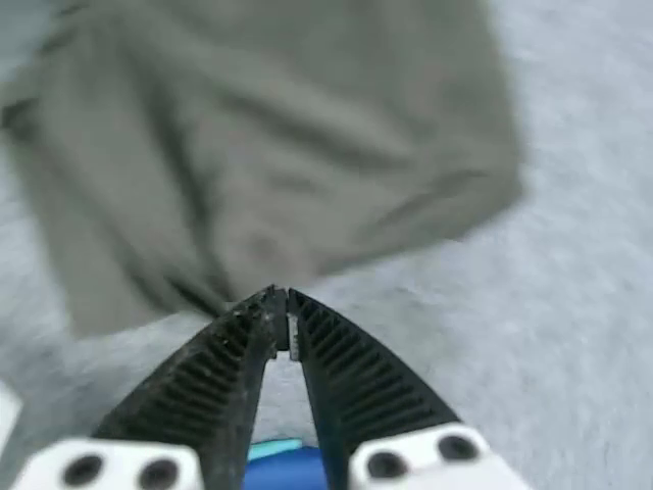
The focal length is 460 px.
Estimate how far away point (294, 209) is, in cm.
21.0
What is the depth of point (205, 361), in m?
0.101
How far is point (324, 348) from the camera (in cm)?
10.9
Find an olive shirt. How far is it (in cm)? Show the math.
Position in the image: (277, 153)
Opposite edges: (21, 180), (505, 77)
Size in the image = sqrt((505 - 21)^2 + (180 - 77)^2) = 495 px
True size ≈ 21.2 cm
Distance from the camera = focal length * true size / size in the image = 460 * 21.2 / 495 = 19.7 cm
